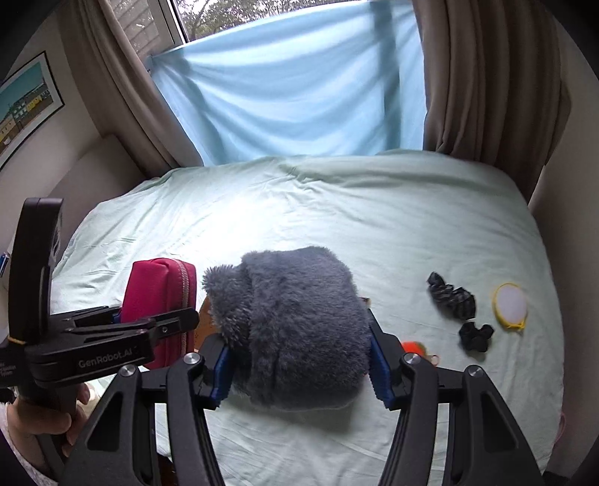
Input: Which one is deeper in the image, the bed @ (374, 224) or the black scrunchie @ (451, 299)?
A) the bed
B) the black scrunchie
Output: A) the bed
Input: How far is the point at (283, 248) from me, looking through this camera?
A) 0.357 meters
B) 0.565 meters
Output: B) 0.565 meters
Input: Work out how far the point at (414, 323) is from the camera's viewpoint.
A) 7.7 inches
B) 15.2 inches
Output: B) 15.2 inches
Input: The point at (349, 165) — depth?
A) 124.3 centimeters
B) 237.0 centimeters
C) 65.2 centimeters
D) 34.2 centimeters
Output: C) 65.2 centimeters
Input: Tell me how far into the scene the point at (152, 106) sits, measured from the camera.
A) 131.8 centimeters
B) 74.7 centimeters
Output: B) 74.7 centimeters
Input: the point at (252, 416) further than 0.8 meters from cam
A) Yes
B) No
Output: B) No
